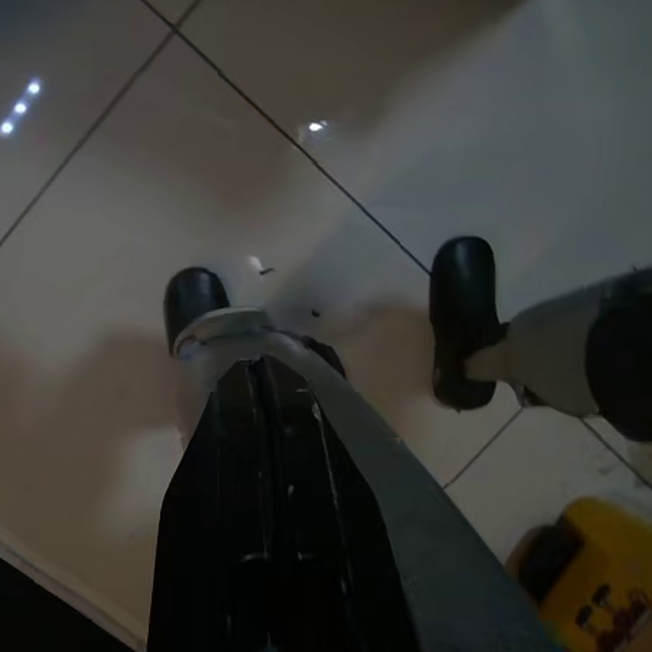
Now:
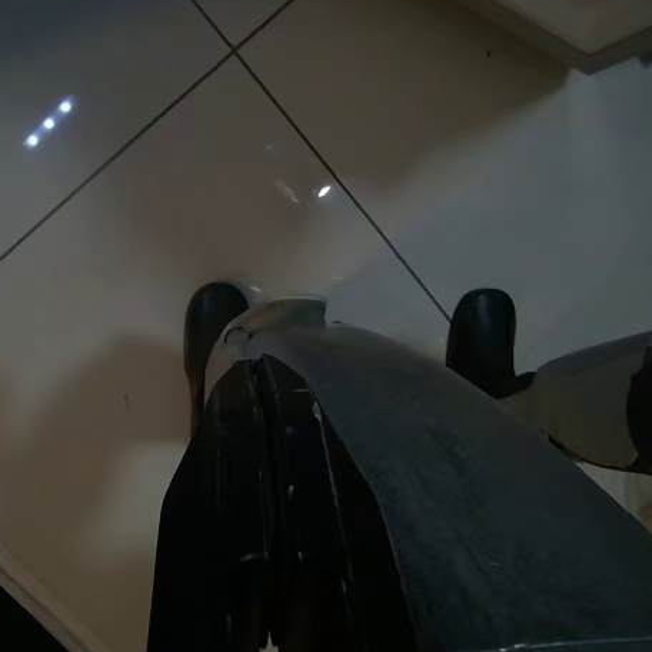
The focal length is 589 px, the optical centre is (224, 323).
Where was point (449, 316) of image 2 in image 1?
[428, 269]
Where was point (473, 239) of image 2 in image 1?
[445, 188]
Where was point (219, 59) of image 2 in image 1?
[162, 38]
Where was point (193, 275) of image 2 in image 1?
[167, 263]
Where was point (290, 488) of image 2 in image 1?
on the gripper
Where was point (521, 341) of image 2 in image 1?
[503, 284]
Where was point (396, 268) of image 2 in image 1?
[369, 228]
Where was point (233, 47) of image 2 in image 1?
[174, 26]
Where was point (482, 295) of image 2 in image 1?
[459, 244]
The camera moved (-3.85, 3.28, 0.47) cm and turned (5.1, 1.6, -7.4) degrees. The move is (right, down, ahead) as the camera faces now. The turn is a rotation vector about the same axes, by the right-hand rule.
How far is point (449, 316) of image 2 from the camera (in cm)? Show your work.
Match in image 1: (428, 269)
Lens distortion: small
Without the rotation = (428, 269) rotated by (-5.1, -1.6, 7.4) degrees = (411, 347)
Parallax in x = 411 - 449 = -38 px
Pixels from centre = 411 - 224 = 187 px
Depth = (focal length * move right - pixels from centre * move ahead) / parallax = (589 * (-3.85) - 187 * 0.47) / (-38) = (-2267.65 - 87.89) / (-38) = -2355.54 / (-38) = 62.0 cm
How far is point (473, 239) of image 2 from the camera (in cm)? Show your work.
Match in image 1: (445, 188)
Lens distortion: small
Without the rotation = (445, 188) rotated by (-5.1, -1.6, 7.4) degrees = (435, 271)
Parallax in x = 435 - 473 = -38 px
Pixels from centre = 435 - 224 = 211 px
Depth = (focal length * move right - pixels from centre * move ahead) / parallax = (589 * (-3.85) - 211 * 0.47) / (-38) = (-2267.65 - 99.17) / (-38) = -2366.82 / (-38) = 62.3 cm
